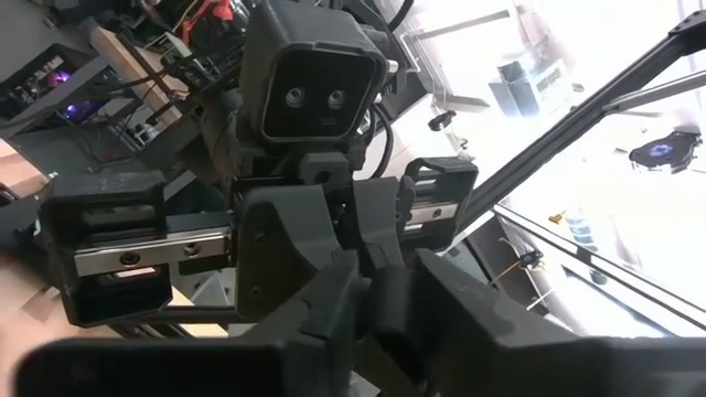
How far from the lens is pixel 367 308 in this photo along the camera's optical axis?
10.3cm

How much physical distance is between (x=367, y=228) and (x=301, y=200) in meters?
0.028

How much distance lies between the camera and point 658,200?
8.786 ft

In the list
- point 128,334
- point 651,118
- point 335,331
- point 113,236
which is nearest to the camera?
point 335,331

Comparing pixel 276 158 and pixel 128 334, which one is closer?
pixel 276 158

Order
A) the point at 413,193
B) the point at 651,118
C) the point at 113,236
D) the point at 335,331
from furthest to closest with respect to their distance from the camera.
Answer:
the point at 651,118 > the point at 413,193 > the point at 113,236 > the point at 335,331

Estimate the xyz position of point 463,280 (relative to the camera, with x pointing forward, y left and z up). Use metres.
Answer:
(0.082, -0.025, -0.018)

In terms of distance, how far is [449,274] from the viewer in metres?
0.086

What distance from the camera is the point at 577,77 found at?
2.711 m

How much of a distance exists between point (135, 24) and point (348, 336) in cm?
442.9

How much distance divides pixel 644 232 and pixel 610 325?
1.491 metres

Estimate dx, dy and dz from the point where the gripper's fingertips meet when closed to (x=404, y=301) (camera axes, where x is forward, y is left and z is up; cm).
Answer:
(-1.2, -0.3, -0.8)

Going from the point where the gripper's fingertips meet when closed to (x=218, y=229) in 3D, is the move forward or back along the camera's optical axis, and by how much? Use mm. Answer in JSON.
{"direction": "forward", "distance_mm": 32}

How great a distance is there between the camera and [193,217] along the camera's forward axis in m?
0.144

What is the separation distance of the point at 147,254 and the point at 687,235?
3.534m

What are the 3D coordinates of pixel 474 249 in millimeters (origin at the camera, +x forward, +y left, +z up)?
(4892, -1639, -655)

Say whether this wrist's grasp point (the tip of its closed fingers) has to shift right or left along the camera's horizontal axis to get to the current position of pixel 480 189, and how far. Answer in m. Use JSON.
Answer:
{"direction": "right", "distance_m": 0.199}

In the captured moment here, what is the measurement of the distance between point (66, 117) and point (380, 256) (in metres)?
2.710

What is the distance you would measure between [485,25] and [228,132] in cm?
367.0

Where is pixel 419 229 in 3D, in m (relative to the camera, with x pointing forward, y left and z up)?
(0.199, -0.036, -0.016)

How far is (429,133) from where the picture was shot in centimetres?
460.8

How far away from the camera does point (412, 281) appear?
0.333 feet

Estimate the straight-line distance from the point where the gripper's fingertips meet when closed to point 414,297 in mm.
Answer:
14

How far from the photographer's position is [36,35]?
2.976 meters

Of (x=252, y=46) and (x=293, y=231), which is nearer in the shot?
(x=293, y=231)

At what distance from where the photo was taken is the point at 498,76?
3.070 m

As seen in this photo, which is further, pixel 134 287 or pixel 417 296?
pixel 134 287
